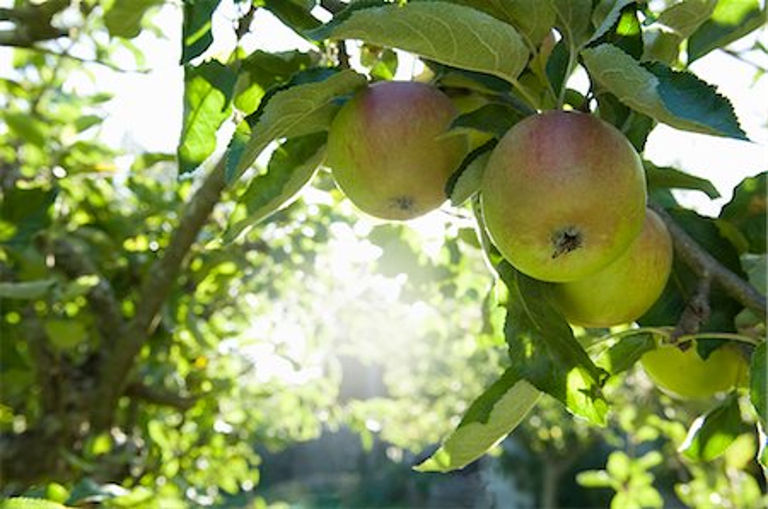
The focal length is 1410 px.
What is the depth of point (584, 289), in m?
0.657
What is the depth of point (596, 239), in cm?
60.6
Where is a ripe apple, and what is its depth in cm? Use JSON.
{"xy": [564, 195], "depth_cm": 60.2}
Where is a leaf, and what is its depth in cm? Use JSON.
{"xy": [663, 93], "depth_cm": 57.3}
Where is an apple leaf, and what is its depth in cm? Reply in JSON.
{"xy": [550, 349], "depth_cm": 63.1}
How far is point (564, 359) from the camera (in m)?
0.626
